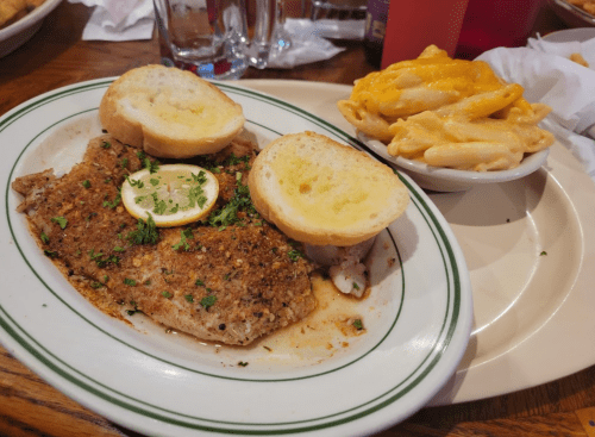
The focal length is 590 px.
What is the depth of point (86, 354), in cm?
25.7
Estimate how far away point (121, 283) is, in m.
0.299
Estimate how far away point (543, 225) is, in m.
0.372
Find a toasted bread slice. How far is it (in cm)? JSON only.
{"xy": [324, 191], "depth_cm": 33.2}
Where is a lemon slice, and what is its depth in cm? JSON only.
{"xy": [170, 194], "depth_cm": 32.7}
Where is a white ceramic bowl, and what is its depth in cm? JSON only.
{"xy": [453, 175], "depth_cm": 35.1}
